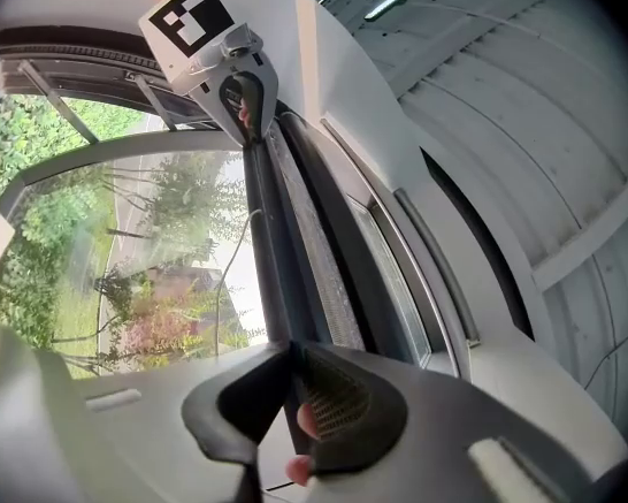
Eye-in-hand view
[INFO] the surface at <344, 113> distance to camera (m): 0.413
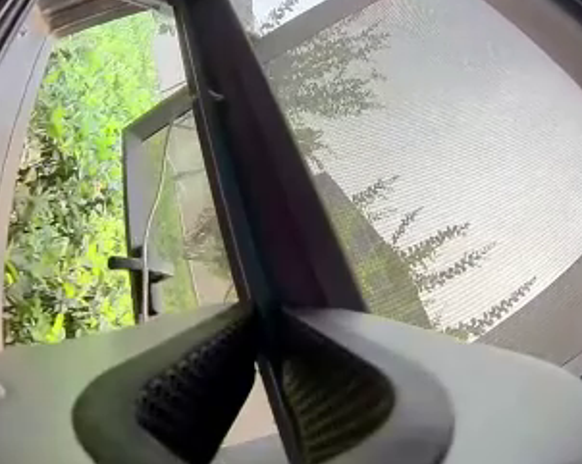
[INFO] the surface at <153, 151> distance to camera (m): 0.558
